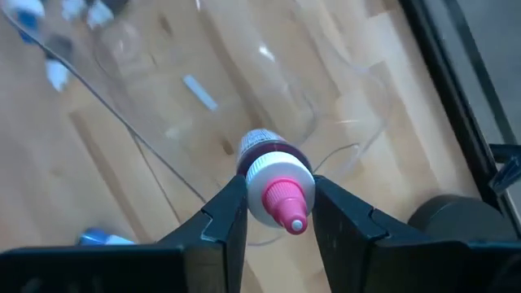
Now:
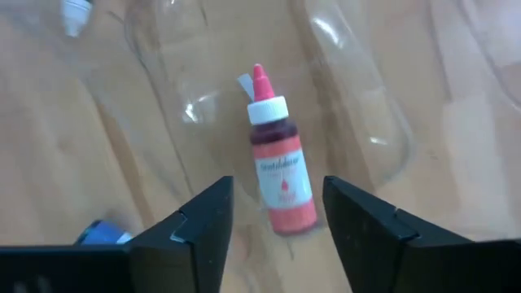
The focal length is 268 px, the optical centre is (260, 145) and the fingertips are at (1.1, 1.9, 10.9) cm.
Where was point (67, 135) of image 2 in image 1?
[59, 164]
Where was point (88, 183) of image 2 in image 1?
[80, 199]
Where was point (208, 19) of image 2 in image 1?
[157, 61]
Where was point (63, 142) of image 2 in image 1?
[56, 170]
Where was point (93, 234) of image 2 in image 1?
[87, 238]
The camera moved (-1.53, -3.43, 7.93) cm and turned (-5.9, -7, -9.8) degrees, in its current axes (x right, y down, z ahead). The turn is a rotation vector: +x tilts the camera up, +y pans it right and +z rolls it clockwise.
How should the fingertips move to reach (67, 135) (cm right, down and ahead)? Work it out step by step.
Match in image 1: (59, 164)
Lens distortion: small
With the camera's turn undone = (59, 164) rotated by (5.9, 7, 9.8) degrees = (107, 107)
Shift in x = 107 − 67 = 40 px
Pixels from centre = 107 − 260 = -153 px
Depth = (focal length × move right − pixels from centre × move ahead) / shift = (268 × (-1.53) − (-153) × 7.93) / 40 = (-410.04 − (-1213.29)) / 40 = 803.25 / 40 = 20.1 cm
Right of the camera ≈ -14.7 cm
Down from the camera ≈ -0.8 cm
From the fingertips = (right, down, depth) − fingertips = (-14.7, -0.8, 20.1) − (1.1, 1.9, 10.9) = (-15.8, -2.7, 9.2) cm
Would the fingertips close on that exact spot? no
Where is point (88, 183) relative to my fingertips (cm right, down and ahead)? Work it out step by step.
Match in image 1: (80, 199)
Lens distortion: small
With the camera's turn undone = (80, 199) rotated by (5.9, 7, 9.8) degrees = (122, 142)
Shift in y = 142 − 183 = -41 px
Pixels from centre = 142 − 145 = -3 px
Depth = (focal length × move down − pixels from centre × move ahead) / shift = (268 × (-3.43) − (-3) × 7.93) / (-41) = (-919.24 − (-23.79)) / (-41) = -895.45 / (-41) = 21.8 cm
Right of the camera ≈ -14.2 cm
Down from the camera ≈ 3.1 cm
From the fingertips = (right, down, depth) − fingertips = (-14.2, 3.1, 21.8) − (1.1, 1.9, 10.9) = (-15.3, 1.2, 10.9) cm
Would the fingertips close on that exact spot? no
